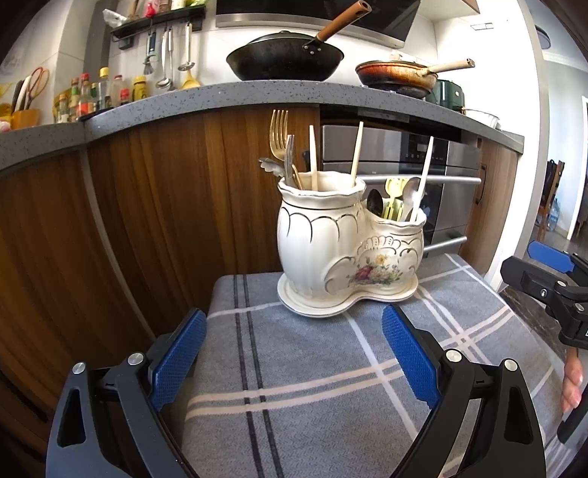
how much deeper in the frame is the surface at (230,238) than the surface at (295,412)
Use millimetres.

303

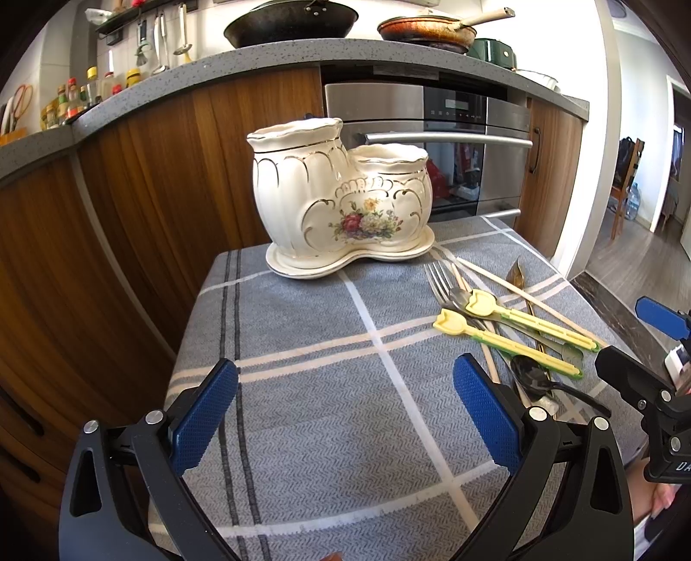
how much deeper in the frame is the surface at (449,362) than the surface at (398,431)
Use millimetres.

37

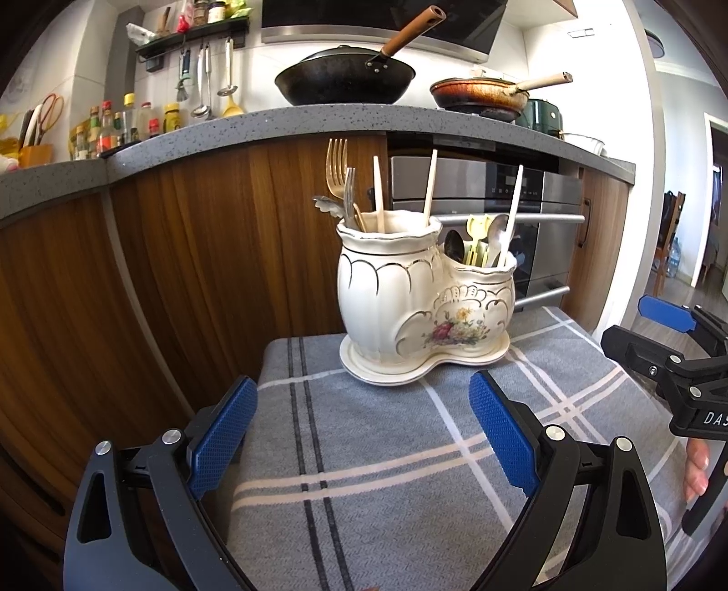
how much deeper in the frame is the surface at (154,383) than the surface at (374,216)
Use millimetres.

138

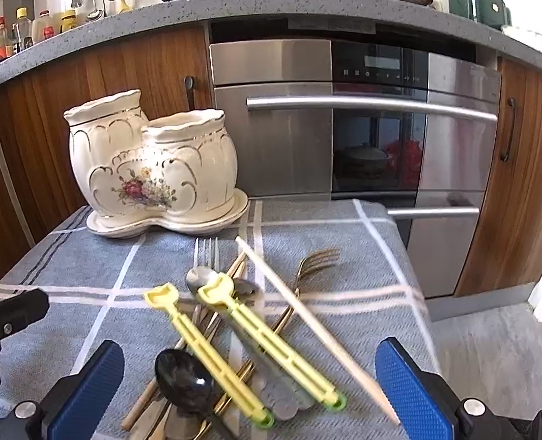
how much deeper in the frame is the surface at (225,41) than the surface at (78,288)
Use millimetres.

209

